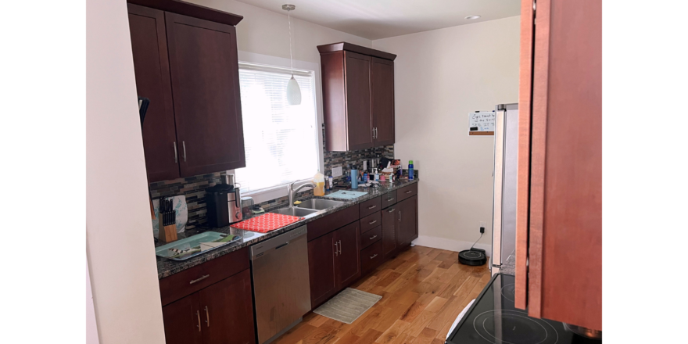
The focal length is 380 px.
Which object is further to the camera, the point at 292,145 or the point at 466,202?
the point at 466,202

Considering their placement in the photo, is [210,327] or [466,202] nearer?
[210,327]

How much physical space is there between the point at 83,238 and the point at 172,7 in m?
2.06

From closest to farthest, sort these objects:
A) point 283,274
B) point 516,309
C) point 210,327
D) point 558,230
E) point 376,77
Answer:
point 558,230 → point 516,309 → point 210,327 → point 283,274 → point 376,77

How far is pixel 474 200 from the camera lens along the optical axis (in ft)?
14.3

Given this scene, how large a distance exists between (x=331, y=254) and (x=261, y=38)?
1934mm

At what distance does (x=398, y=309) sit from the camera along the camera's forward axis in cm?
319

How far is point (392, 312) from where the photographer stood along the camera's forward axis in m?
3.15

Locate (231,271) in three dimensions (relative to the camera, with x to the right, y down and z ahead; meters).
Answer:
(-0.69, 0.61, 2.32)

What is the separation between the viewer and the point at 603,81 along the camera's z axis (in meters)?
0.52

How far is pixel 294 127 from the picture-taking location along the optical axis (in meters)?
3.70

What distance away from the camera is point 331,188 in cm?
407

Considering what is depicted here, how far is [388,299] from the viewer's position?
3.37 m

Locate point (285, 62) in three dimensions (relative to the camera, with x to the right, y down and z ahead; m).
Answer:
(-0.53, -1.00, 3.47)

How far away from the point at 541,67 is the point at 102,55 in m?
1.14

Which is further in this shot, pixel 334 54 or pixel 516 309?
pixel 334 54

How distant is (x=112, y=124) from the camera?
1134 mm

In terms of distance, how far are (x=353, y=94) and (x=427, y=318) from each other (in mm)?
2240

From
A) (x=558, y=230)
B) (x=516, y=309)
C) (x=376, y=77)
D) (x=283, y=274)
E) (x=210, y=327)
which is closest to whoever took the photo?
(x=558, y=230)

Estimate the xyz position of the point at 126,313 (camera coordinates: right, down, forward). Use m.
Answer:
(-0.68, 0.45, 1.19)

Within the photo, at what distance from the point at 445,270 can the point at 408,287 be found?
1.94 ft

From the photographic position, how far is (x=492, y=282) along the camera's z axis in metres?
1.53

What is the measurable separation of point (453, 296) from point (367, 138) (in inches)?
72.4
